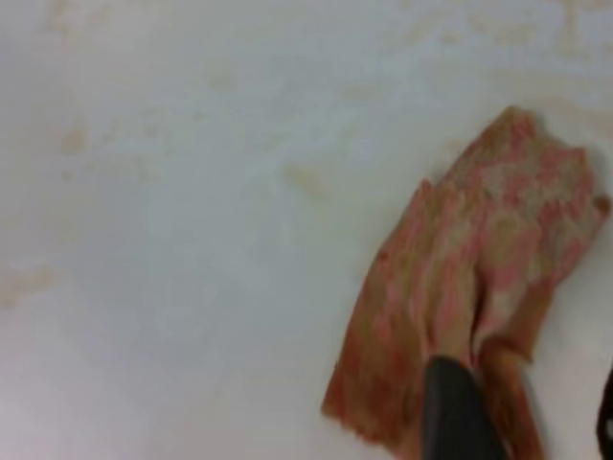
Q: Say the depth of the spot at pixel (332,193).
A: ~20.6cm
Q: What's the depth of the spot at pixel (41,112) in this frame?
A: ~21.7cm
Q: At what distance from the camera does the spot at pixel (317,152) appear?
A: ~20.8cm
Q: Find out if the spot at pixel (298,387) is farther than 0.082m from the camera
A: yes
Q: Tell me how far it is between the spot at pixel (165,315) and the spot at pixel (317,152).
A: ~7.9cm
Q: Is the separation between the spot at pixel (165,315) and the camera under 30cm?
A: yes
